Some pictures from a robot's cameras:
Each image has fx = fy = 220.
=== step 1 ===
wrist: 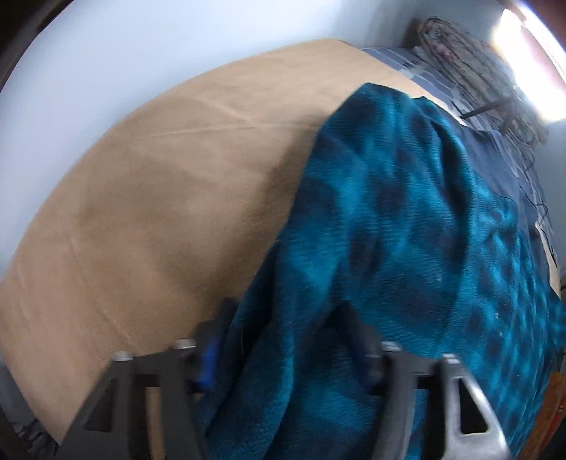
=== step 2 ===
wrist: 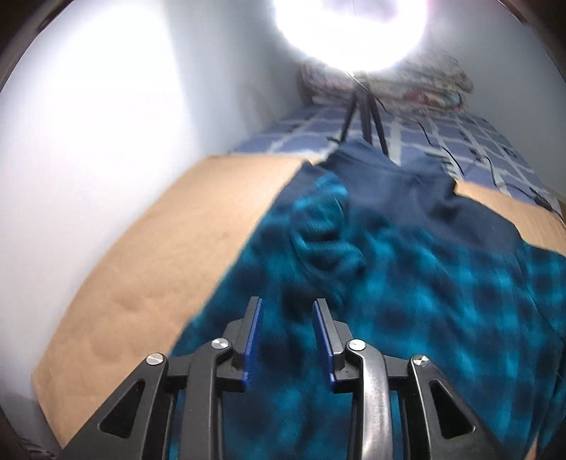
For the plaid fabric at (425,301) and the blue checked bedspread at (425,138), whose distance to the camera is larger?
the blue checked bedspread
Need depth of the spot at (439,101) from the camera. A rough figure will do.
approx. 562 mm
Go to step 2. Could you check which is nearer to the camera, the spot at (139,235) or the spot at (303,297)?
the spot at (303,297)
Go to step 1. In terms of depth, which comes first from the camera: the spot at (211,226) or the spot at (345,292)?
the spot at (345,292)
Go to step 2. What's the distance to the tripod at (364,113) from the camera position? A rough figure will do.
approx. 338 mm
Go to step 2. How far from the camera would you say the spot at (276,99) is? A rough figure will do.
approx. 674 mm
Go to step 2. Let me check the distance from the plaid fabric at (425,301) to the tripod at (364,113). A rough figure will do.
approx. 343 mm
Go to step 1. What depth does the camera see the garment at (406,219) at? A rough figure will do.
approx. 132 mm
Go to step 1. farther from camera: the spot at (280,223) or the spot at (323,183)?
the spot at (280,223)
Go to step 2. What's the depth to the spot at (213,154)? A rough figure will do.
approx. 524 mm
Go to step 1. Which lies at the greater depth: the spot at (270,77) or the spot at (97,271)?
the spot at (270,77)
